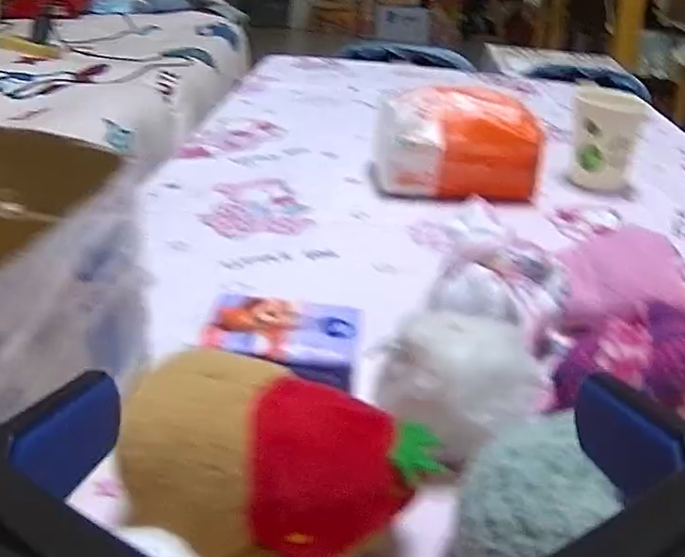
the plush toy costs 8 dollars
Input: what depth is the spot at (281, 463) at
Output: The range from the camera to the spot at (281, 463) is 18.8 centimeters.
Input: Find the depth of the white fluffy toy at (455, 369).
Output: The white fluffy toy at (455, 369) lies at roughly 24.4 centimeters from the camera.
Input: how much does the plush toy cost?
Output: it costs 8 dollars.
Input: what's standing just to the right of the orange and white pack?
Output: cup
Input: As seen in the photo, which lies farther from the camera: the pink-print tablecloth at (300, 119) or the small blue card box at (286, 331)?
Output: From the camera's viewpoint, the farther of the pink-print tablecloth at (300, 119) and the small blue card box at (286, 331) is the pink-print tablecloth.
Input: Pick the farther one: the spot at pixel (323, 252) or the spot at (530, 491).
Output: Comparing how far the spot at pixel (323, 252) and the spot at (530, 491) are from the camera, the farther is the spot at pixel (323, 252).
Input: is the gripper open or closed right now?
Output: the gripper is open.
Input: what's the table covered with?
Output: a white cloth with pink prints
